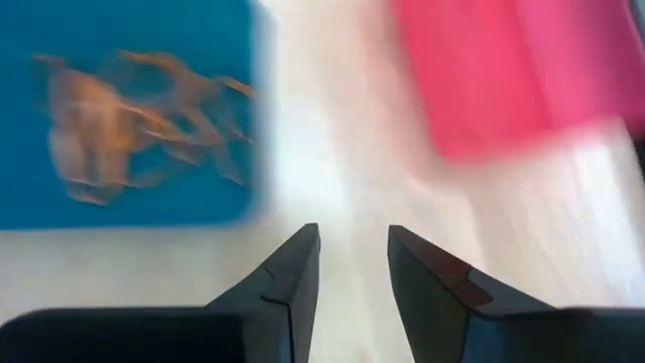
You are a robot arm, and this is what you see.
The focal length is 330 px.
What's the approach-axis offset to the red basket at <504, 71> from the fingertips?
18.6 centimetres.
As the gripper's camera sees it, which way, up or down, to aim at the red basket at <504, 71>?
Up.
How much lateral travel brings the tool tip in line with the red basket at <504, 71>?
Right by 13.7 centimetres.
